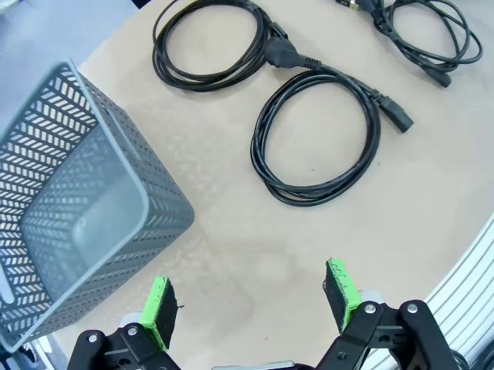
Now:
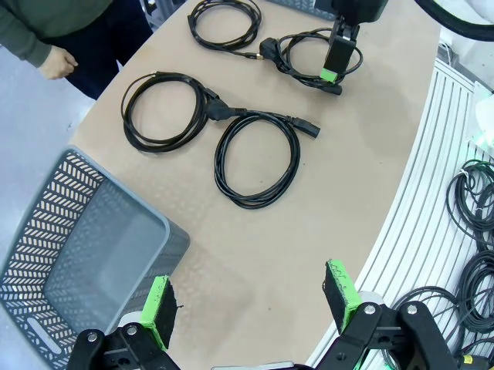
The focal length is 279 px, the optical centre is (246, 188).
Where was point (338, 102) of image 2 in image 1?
[444, 95]
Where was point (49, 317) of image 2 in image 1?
[16, 255]
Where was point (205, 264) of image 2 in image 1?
[204, 256]
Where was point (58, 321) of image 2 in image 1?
[24, 263]
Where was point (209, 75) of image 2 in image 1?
[282, 10]
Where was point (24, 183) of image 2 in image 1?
hidden
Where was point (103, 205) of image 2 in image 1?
[103, 141]
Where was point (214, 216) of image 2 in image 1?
[234, 196]
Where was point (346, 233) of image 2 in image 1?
[401, 276]
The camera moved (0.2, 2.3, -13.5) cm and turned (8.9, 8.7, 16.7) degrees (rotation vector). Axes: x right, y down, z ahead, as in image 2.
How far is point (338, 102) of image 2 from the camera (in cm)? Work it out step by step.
In image 1: (444, 95)
Lens distortion: too large to triangulate
Depth: about 47.0 cm
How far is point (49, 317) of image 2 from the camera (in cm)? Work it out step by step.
In image 1: (16, 255)
Lens distortion: too large to triangulate
Depth: about 37.4 cm
